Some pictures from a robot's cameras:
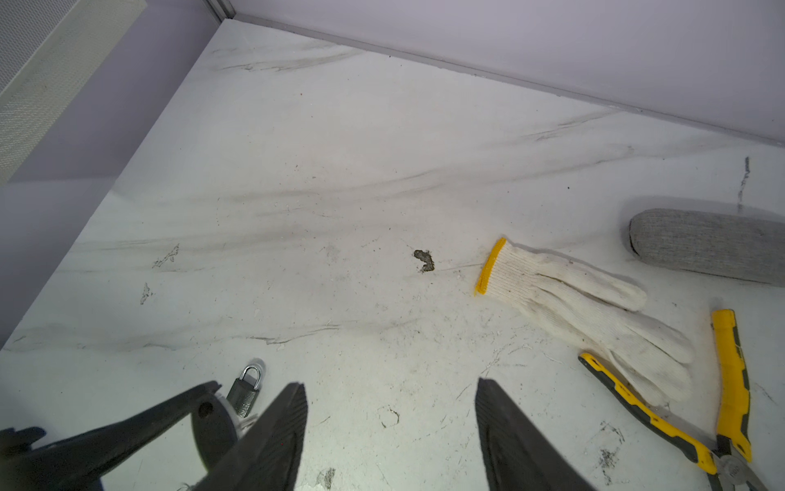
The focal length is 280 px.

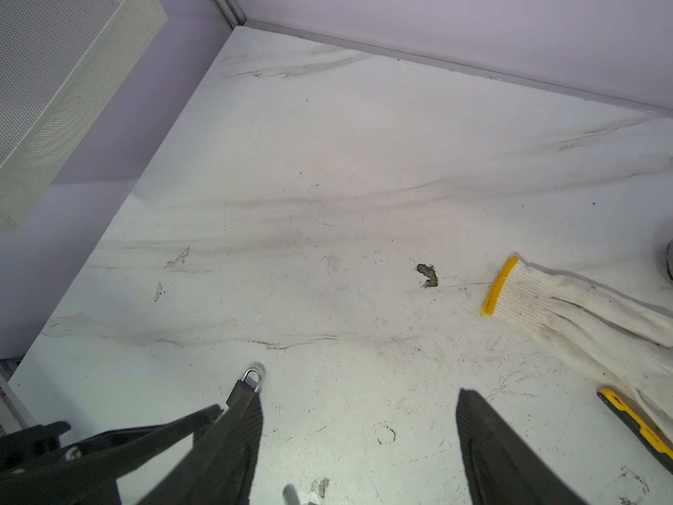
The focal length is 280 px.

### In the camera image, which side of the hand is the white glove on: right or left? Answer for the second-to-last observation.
right

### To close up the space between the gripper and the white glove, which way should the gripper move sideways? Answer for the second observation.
right

